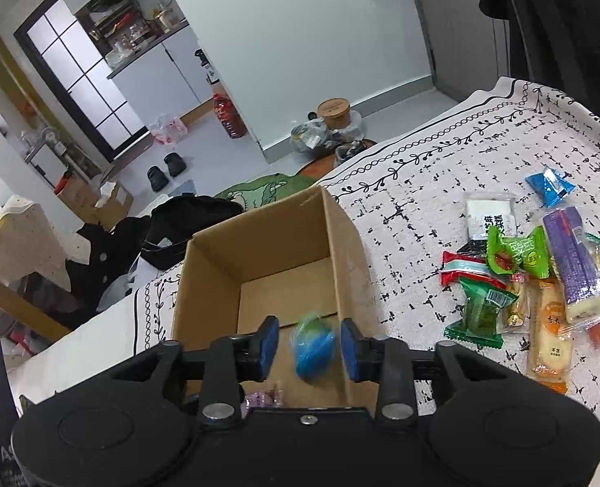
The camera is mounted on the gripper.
- the blurred blue-green snack packet seen at (315, 351) vs the spot at pixel (474, 17) closest: the blurred blue-green snack packet seen at (315, 351)
- measured depth of the spot at pixel (520, 89): 34.1 cm
- camera range to the spot at pixel (402, 178): 35.6 cm
- depth of the cloth seen at (423, 210): 31.3 cm
- depth reading for the spot at pixel (185, 94): 205.4 cm
- camera-nearest of the spot at pixel (180, 457) and the spot at pixel (344, 223): the spot at pixel (180, 457)
